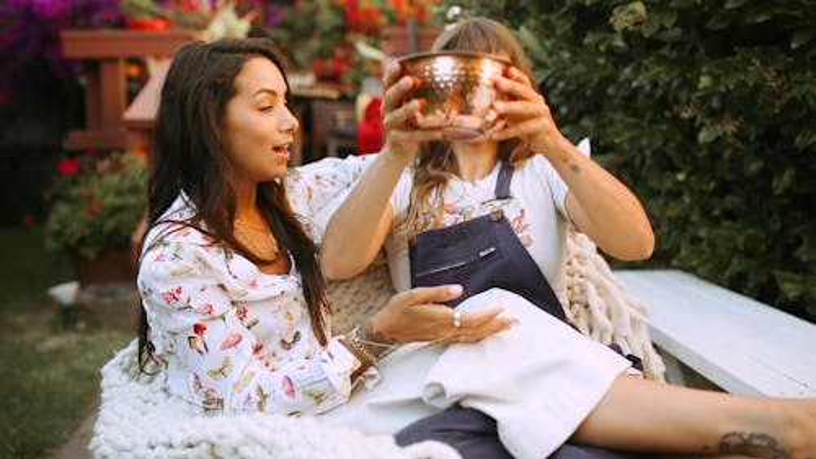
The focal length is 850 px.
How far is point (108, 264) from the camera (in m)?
4.609
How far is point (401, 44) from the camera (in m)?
4.383
